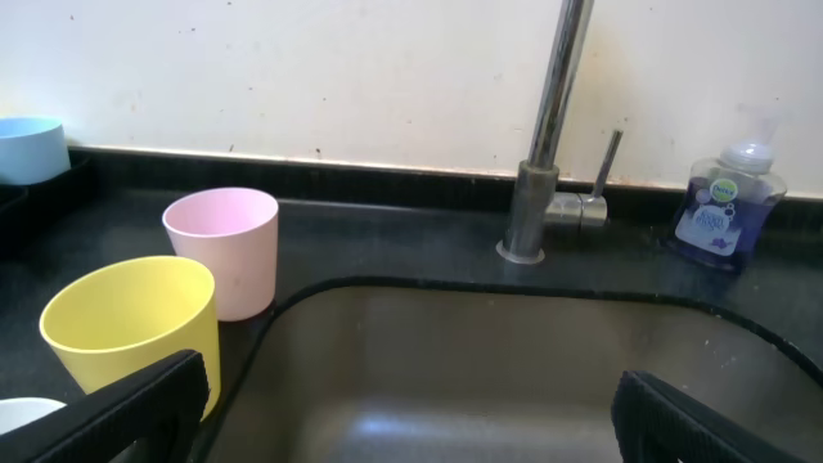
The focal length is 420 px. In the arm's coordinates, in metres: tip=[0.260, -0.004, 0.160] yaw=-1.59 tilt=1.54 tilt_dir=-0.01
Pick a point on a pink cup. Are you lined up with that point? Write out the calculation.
Pink cup: pixel (228, 251)
Spot straight below the gripper: below the image
Offset right in the image ~ -0.121 m
Offset up in the image ~ 0.163 m
Image right, in the arm's axes = (cos(yaw), sin(yaw)) = (cos(-1.59), sin(-1.59)) = (-0.019, -1.000)
Image up, in the arm's axes = (-sin(yaw), cos(yaw)) = (1.000, -0.019)
Move = offset right * image right + offset up * image up = -0.121 * (-0.019, -1.000) + 0.163 * (1.000, -0.019) = (0.165, 0.118) m
Target = tip + move = (0.260, -0.004) + (0.165, 0.118) = (0.425, 0.114) m
Distance to move = sqrt(0.165**2 + 0.118**2) = 0.203 m
Lined up (within 0.02 m)? 0.203 >= 0.02, so no
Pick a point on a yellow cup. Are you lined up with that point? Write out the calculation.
Yellow cup: pixel (133, 327)
Spot straight below the gripper: below the image
Offset right in the image ~ -0.164 m
Offset up in the image ~ 0.116 m
Image right, in the arm's axes = (cos(yaw), sin(yaw)) = (cos(-1.59), sin(-1.59)) = (-0.019, -1.000)
Image up, in the arm's axes = (-sin(yaw), cos(yaw)) = (1.000, -0.019)
Move = offset right * image right + offset up * image up = -0.164 * (-0.019, -1.000) + 0.116 * (1.000, -0.019) = (0.119, 0.162) m
Target = tip + move = (0.260, -0.004) + (0.119, 0.162) = (0.379, 0.158) m
Distance to move = sqrt(0.119**2 + 0.162**2) = 0.201 m
Lined up (within 0.02 m)? 0.201 >= 0.02, so no
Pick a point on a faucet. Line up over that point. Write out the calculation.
Faucet: pixel (553, 129)
Spot straight below the gripper: below the image
Offset right in the image ~ 0.119 m
Offset up in the image ~ 0.300 m
Image right, in the arm's axes = (cos(yaw), sin(yaw)) = (cos(-1.59), sin(-1.59)) = (-0.019, -1.000)
Image up, in the arm's axes = (-sin(yaw), cos(yaw)) = (1.000, -0.019)
Move = offset right * image right + offset up * image up = 0.119 * (-0.019, -1.000) + 0.300 * (1.000, -0.019) = (0.298, -0.125) m
Target = tip + move = (0.260, -0.004) + (0.298, -0.125) = (0.558, -0.129) m
Distance to move = sqrt(0.298**2 + (-0.125)**2) = 0.323 m
Already lined up (within 0.02 m)? 0.323 >= 0.02, so no
